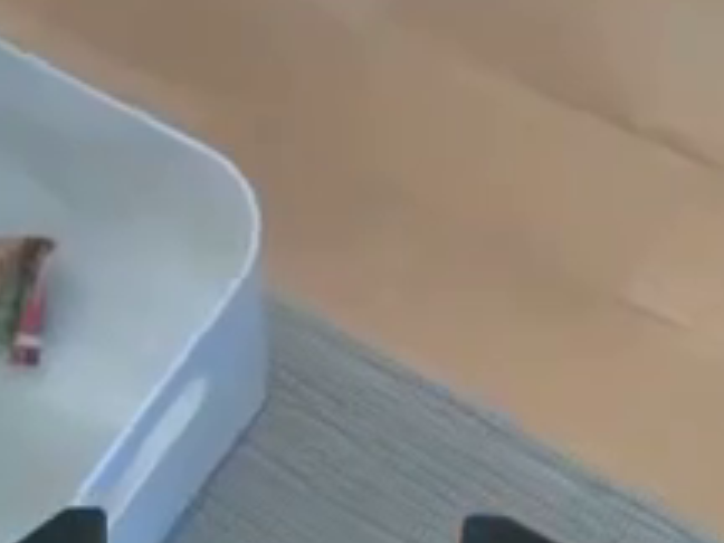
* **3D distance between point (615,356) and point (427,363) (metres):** 0.05
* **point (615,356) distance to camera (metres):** 0.30
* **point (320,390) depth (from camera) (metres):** 0.30
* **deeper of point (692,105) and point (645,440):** point (692,105)
